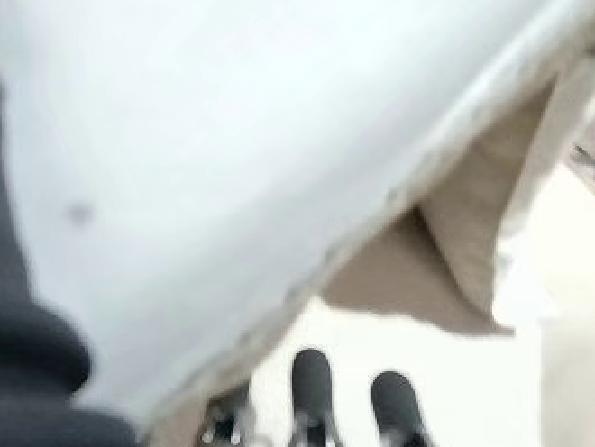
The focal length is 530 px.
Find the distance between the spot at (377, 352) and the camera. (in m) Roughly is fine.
0.31 m.
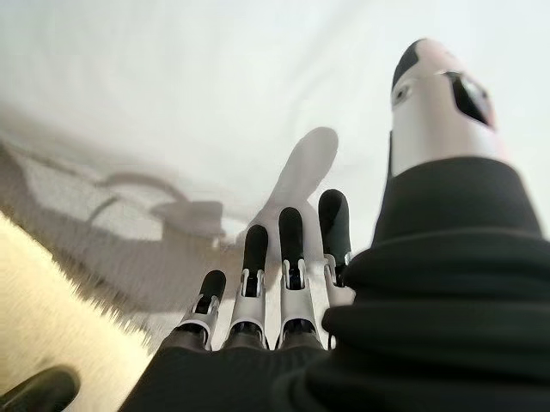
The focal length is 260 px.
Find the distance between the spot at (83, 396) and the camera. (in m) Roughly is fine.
0.31 m.
